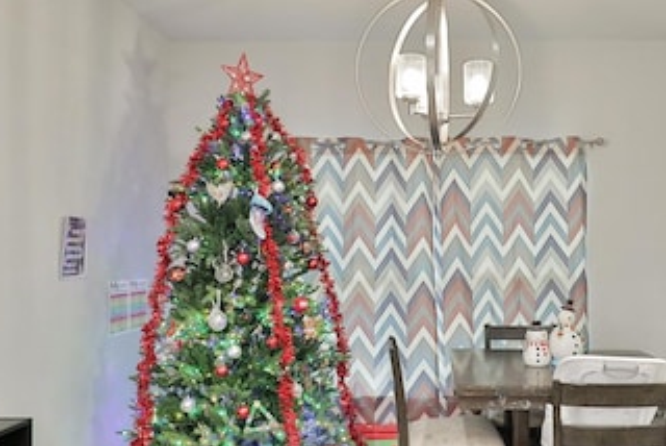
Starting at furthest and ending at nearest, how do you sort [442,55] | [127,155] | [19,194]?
[127,155] > [19,194] > [442,55]

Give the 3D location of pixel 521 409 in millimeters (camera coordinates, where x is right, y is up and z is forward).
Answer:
(769, -760, 2675)

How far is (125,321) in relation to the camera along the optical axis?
3.49 meters

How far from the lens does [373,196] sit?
12.9ft

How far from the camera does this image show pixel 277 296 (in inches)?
110

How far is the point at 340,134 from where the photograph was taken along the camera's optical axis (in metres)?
4.02

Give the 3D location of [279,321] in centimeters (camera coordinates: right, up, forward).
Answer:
(-20, -40, 277)

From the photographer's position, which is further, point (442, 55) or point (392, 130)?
point (392, 130)

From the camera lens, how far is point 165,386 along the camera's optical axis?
9.36 ft

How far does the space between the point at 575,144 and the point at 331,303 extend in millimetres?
1715

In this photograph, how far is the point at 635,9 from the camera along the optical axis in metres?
3.26

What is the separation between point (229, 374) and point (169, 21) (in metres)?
1.97

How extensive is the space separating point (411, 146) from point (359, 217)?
502 mm

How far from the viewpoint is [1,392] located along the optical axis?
2.56 meters

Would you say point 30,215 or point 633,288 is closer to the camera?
point 30,215

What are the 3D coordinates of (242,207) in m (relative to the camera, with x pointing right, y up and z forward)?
(-0.35, 0.06, 2.87)

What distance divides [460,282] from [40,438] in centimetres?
216

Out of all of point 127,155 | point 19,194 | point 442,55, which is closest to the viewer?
point 442,55

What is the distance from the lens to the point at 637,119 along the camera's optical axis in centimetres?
373

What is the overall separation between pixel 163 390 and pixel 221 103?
1214 mm

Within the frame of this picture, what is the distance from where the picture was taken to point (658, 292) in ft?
12.0

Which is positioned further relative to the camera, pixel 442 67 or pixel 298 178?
pixel 298 178

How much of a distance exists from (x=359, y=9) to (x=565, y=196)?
1515 mm
